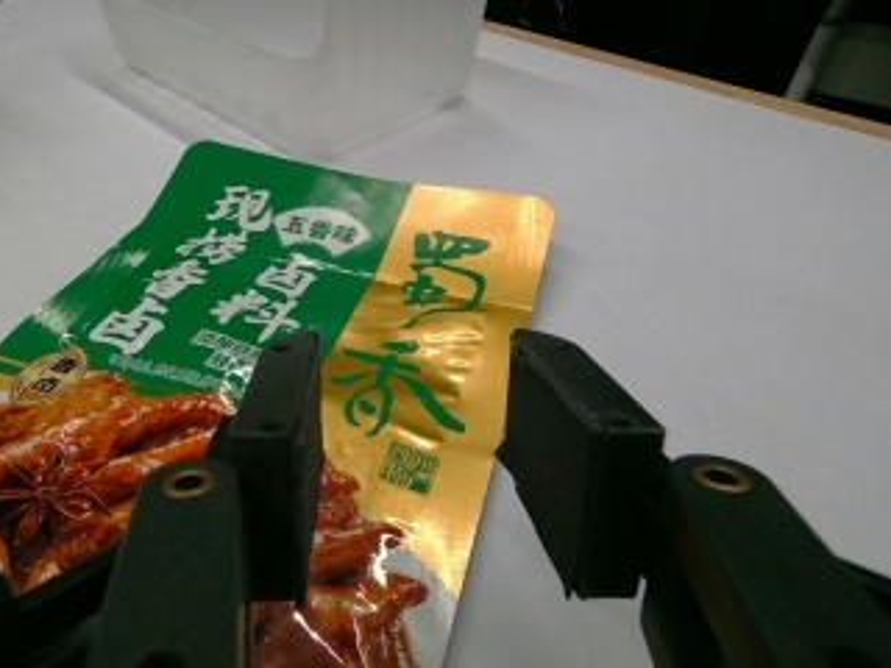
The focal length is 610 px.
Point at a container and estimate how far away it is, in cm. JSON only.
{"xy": [318, 73], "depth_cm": 26.8}
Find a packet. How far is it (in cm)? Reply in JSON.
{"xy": [279, 246], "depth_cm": 24.0}
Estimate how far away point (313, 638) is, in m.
0.13
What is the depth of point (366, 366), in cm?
19.4
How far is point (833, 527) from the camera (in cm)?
15.8
